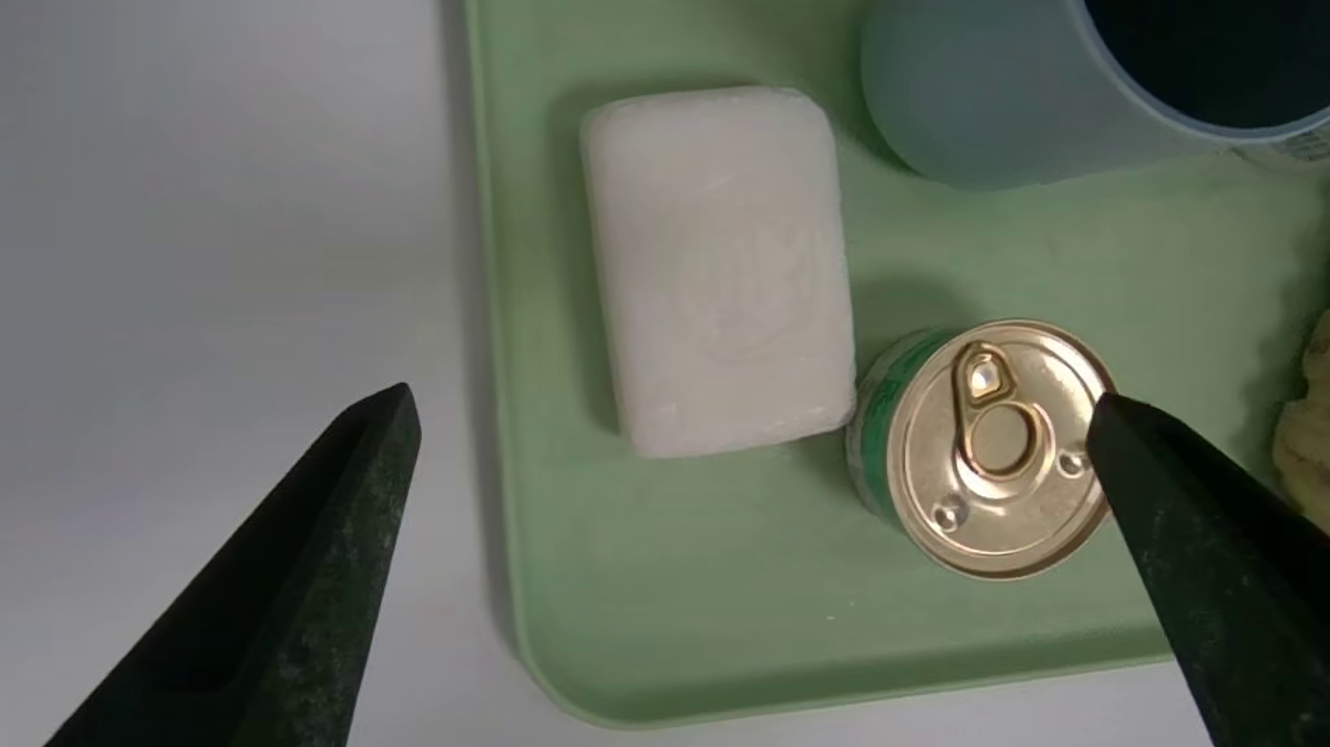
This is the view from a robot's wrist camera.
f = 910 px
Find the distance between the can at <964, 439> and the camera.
About 222 mm.
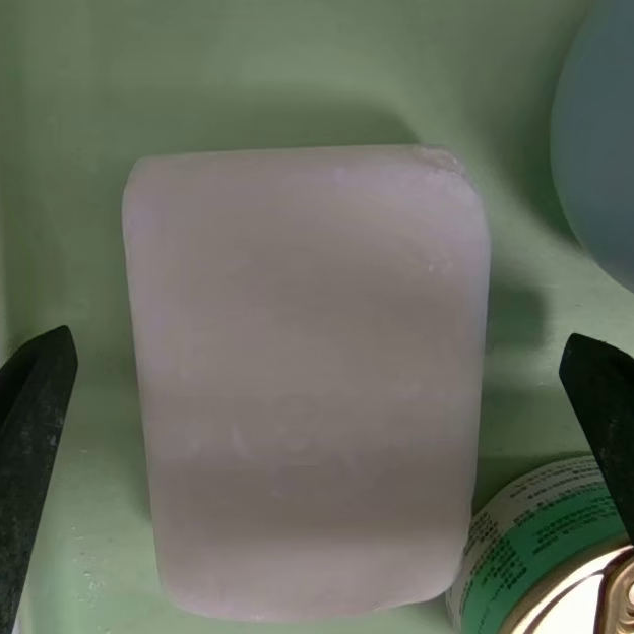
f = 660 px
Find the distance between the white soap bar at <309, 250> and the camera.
About 103 mm.
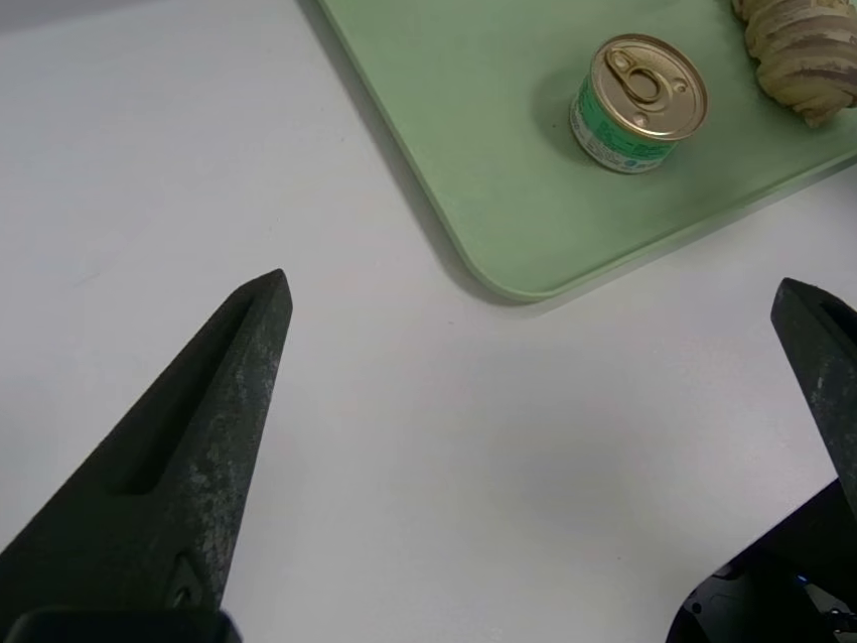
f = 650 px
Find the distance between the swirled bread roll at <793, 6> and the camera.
About 376 mm.
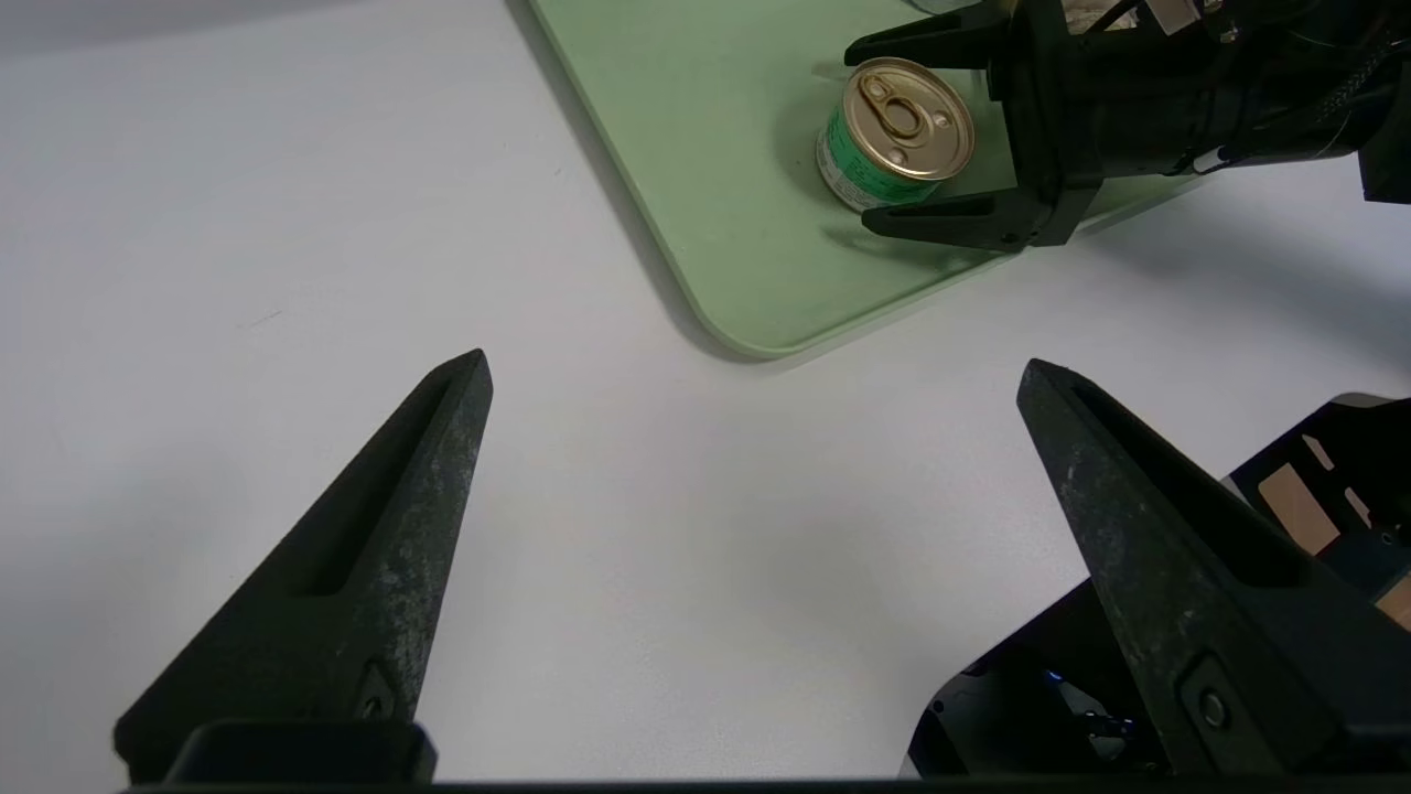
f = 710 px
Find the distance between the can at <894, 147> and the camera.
About 308 mm.
